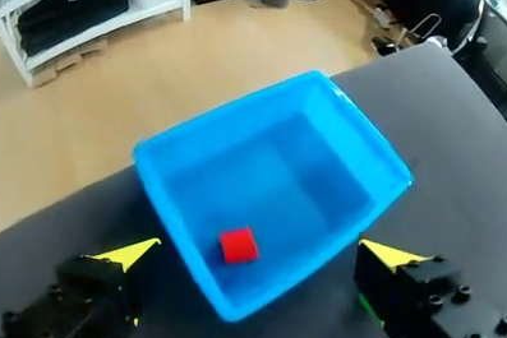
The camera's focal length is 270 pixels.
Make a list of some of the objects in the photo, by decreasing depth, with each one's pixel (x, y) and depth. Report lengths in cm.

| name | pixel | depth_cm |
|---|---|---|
| blue plastic bin | [295, 162] | 31.5 |
| red cube | [236, 245] | 22.6 |

